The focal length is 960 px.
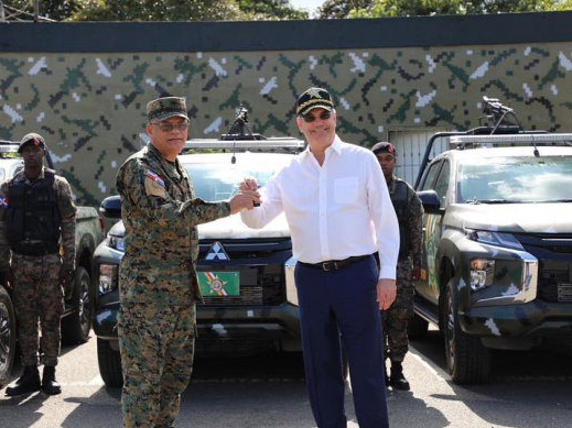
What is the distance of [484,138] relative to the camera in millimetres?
9232

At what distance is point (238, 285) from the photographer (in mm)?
6767

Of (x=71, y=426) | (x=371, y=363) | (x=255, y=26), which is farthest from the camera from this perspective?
(x=255, y=26)

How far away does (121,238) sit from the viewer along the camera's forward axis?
7176 mm

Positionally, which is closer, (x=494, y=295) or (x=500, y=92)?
(x=494, y=295)

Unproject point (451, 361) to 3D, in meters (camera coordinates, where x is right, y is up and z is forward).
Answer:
(1.29, -1.15, 7.53)

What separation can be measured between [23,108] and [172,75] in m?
2.52

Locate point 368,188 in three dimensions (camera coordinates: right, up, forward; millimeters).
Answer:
(416, 128, 4858)

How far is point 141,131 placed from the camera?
626 inches

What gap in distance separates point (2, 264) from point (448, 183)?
3824mm

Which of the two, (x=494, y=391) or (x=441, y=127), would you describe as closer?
(x=494, y=391)

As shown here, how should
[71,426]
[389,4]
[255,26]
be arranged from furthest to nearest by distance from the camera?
[389,4] → [255,26] → [71,426]

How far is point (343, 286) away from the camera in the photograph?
477 cm

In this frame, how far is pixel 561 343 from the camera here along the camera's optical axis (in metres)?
6.78

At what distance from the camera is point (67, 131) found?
1587cm

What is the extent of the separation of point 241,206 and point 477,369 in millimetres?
3304

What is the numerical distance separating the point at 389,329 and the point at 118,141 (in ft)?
31.0

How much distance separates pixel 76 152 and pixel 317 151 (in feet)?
37.7

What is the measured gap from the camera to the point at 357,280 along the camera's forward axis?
15.7 ft

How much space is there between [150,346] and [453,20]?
12.1 meters

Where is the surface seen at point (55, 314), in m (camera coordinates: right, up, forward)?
(-1.77, -0.77, 7.38)

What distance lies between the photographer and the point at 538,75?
1592cm

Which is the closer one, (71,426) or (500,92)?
(71,426)
